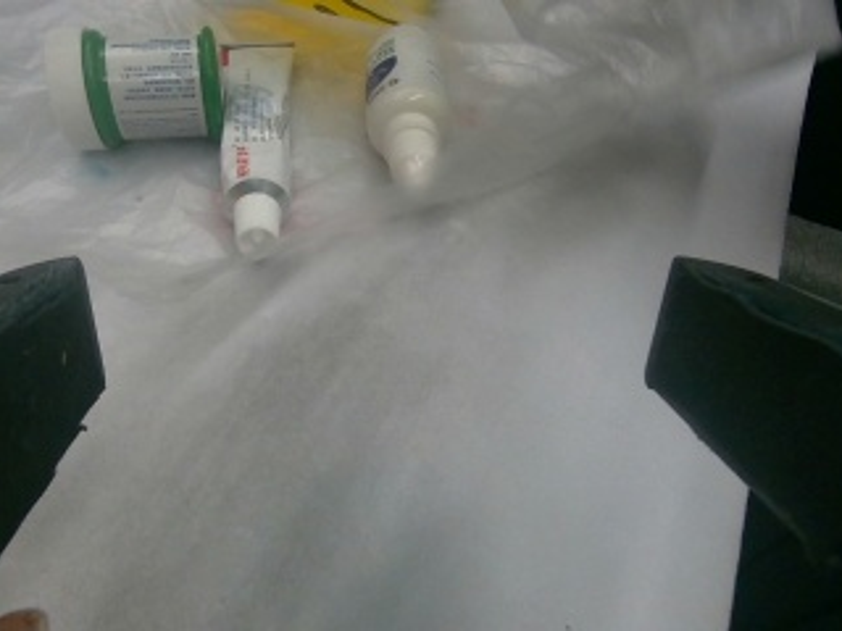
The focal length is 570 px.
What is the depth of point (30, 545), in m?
0.129
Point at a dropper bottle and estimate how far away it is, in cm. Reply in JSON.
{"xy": [406, 98], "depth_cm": 21.0}
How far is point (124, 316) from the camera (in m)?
0.169
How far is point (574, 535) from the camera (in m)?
0.138
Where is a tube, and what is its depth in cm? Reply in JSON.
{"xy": [253, 145], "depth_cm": 20.1}
